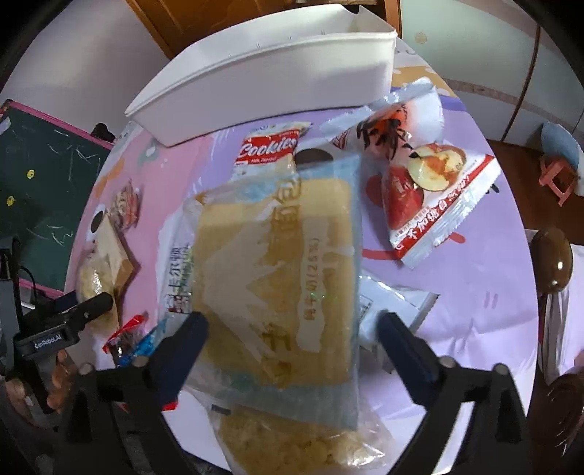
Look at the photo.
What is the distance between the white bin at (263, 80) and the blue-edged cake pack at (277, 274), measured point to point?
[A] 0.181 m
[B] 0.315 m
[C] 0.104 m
[A]
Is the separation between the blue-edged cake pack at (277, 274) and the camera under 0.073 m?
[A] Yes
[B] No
[B]
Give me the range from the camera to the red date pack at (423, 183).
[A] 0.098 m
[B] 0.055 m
[A]
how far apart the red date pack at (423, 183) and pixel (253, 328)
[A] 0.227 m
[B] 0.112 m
[B]
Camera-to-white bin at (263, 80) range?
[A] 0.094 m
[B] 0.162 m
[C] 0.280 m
[B]
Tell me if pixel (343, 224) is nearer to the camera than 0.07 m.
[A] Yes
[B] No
[B]
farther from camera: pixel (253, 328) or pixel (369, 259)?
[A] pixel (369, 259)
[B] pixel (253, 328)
[A]
